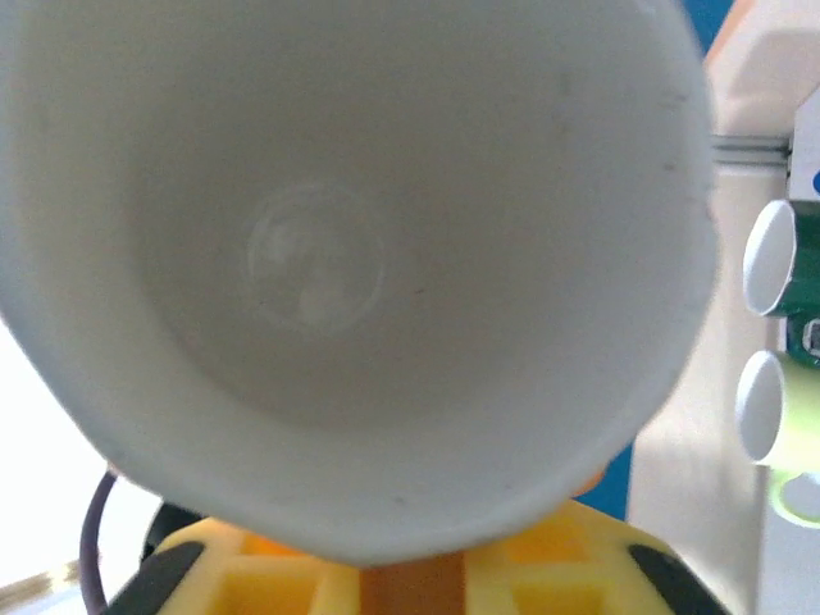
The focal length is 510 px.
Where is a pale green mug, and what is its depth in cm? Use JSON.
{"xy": [778, 391], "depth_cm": 36.0}
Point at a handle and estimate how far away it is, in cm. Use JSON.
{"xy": [782, 477], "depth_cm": 34.7}
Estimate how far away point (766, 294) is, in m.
0.360
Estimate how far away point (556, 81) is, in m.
0.085
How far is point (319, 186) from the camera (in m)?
0.142
